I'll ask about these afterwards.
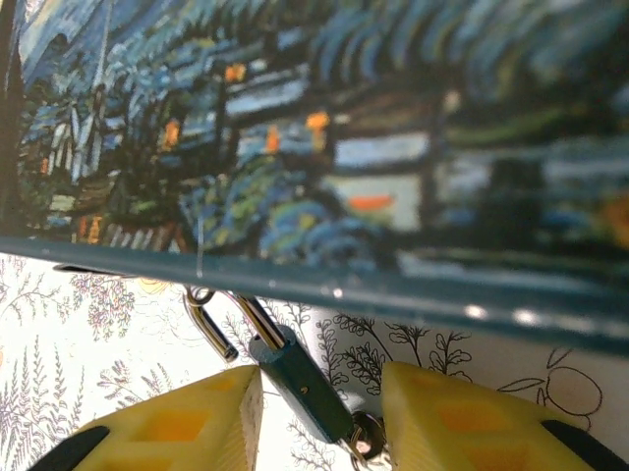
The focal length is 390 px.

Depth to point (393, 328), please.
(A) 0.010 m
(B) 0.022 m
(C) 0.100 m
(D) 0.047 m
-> (C)
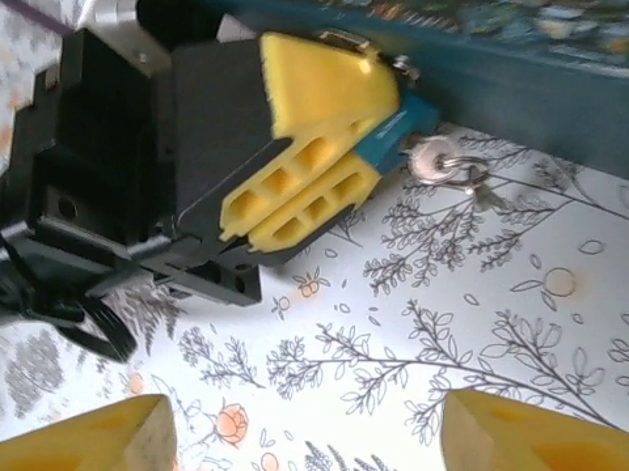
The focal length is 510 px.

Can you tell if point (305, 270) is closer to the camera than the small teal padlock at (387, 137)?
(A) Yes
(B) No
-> (B)
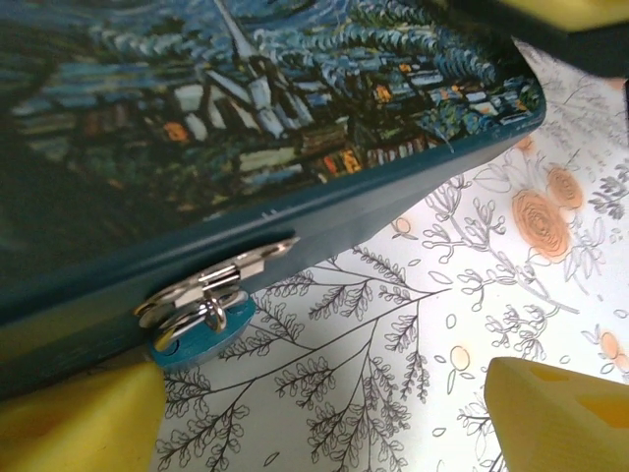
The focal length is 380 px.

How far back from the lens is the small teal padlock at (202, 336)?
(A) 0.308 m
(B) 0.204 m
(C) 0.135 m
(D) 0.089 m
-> (D)
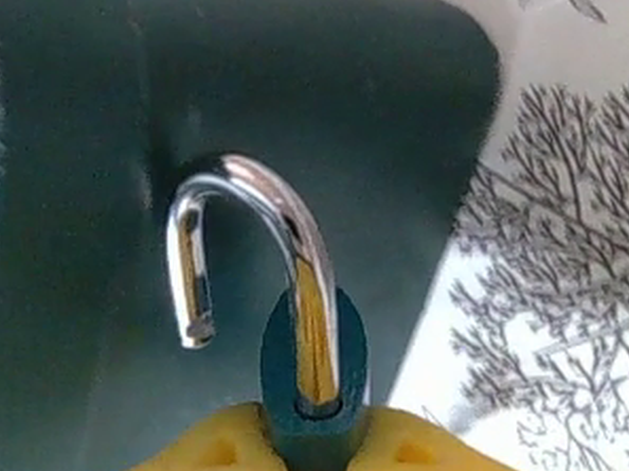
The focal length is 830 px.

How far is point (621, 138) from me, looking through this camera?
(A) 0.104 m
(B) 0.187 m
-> (A)
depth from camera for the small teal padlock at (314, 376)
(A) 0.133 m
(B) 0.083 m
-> (B)
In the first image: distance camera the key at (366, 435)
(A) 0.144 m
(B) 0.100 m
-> (B)
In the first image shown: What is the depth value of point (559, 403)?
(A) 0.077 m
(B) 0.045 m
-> (A)
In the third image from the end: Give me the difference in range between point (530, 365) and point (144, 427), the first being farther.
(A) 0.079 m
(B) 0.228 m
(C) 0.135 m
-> (A)
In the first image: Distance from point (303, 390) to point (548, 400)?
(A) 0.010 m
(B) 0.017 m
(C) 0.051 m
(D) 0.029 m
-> (C)
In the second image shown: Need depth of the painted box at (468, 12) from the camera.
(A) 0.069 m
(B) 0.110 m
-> (B)
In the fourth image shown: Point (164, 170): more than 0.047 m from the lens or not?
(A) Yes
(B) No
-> (A)
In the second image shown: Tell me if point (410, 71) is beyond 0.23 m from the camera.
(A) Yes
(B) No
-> (B)
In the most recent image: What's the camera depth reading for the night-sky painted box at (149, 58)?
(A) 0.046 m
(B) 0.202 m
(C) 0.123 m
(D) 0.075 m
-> (D)
